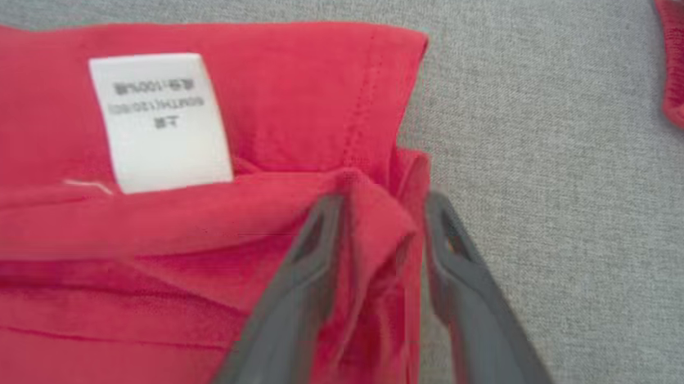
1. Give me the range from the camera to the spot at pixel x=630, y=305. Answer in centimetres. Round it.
13 centimetres
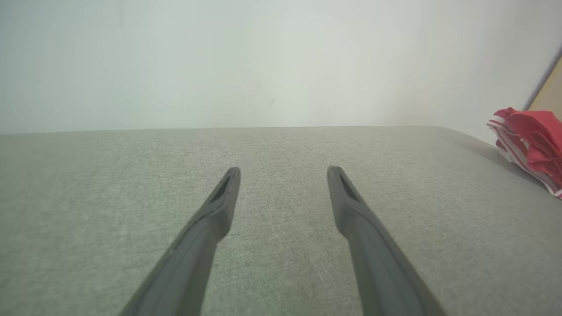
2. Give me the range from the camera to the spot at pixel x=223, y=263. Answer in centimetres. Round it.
12 centimetres
